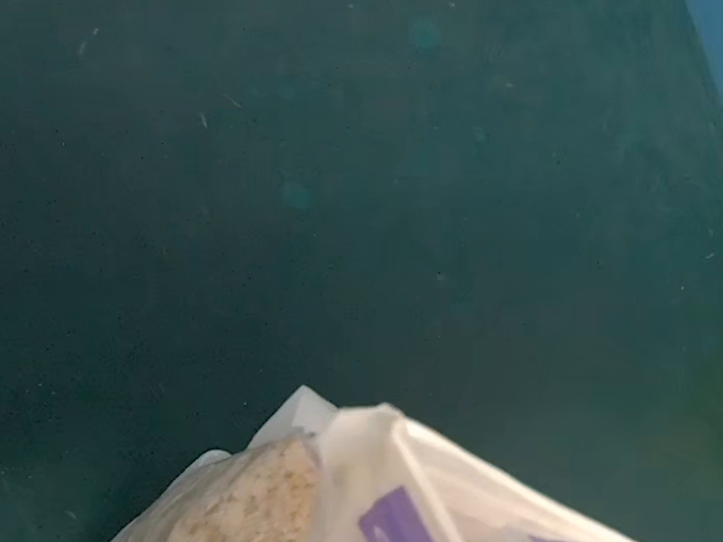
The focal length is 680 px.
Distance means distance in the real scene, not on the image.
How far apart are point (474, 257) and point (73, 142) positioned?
6.49 inches

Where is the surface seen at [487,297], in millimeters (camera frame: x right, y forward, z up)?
(64, 335, -13)

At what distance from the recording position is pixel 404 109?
34.7 centimetres

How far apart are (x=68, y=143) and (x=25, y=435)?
98 mm

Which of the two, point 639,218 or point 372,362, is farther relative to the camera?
point 639,218

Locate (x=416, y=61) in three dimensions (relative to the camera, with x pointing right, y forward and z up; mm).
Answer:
(31, 357, 97)

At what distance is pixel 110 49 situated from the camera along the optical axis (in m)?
0.306

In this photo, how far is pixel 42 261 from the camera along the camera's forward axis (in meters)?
0.275

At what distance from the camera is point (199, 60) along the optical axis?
31.8 centimetres

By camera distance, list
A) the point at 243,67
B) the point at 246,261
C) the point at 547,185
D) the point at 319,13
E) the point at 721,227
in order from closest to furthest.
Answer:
the point at 246,261 < the point at 243,67 < the point at 319,13 < the point at 547,185 < the point at 721,227

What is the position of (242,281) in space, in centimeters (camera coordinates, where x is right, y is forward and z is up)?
(-4.2, 29.6, -0.5)

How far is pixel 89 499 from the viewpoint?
25.8 cm

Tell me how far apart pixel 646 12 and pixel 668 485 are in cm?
29.4

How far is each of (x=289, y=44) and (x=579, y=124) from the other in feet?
0.537

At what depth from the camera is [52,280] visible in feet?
0.902

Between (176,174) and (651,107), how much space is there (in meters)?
0.286

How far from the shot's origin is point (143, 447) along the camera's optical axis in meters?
0.268

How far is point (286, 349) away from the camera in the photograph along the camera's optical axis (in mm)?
295

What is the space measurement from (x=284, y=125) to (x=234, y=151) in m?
0.025

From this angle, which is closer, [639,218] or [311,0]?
[311,0]

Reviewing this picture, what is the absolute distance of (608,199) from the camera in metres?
0.384

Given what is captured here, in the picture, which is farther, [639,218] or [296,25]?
[639,218]

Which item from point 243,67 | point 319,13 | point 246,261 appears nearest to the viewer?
point 246,261
